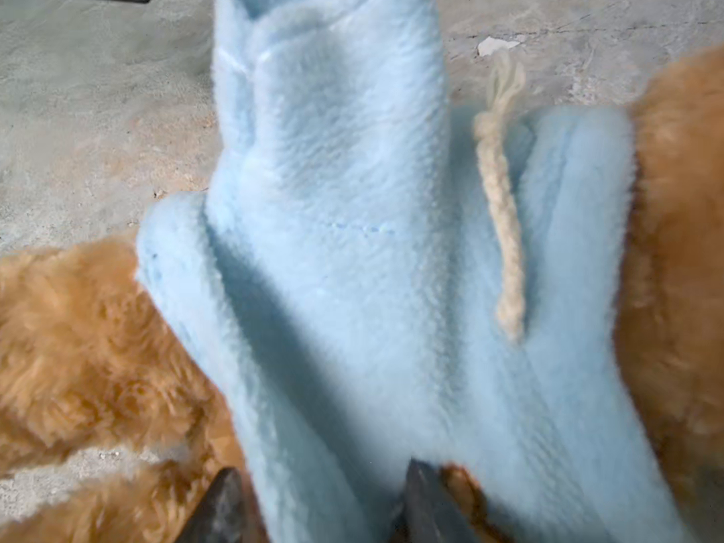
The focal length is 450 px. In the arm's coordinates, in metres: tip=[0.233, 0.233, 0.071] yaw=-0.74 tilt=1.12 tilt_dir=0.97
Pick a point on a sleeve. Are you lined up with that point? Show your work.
Sleeve: pixel (322, 12)
Where the gripper would land if it went straight down: (317, 491)
Offset right in the image: about 0.018 m
Offset up in the image: about 0.061 m
Image right, in the arm's axes = (cos(yaw), sin(yaw)) = (cos(-0.74), sin(-0.74)) = (0.738, -0.674)
Image up, in the arm's axes = (-sin(yaw), cos(yaw)) = (0.674, 0.738)
Move = offset right * image right + offset up * image up = 0.018 * (0.738, -0.674) + 0.061 * (0.674, 0.738) = (0.054, 0.033) m
Goal = tip + move = (0.233, 0.233) + (0.054, 0.033) = (0.287, 0.266) m
Length of the move = sqrt(0.054^2 + 0.033^2) = 0.063 m
Lined up (within 0.02 m)? 0.063 >= 0.02, so no
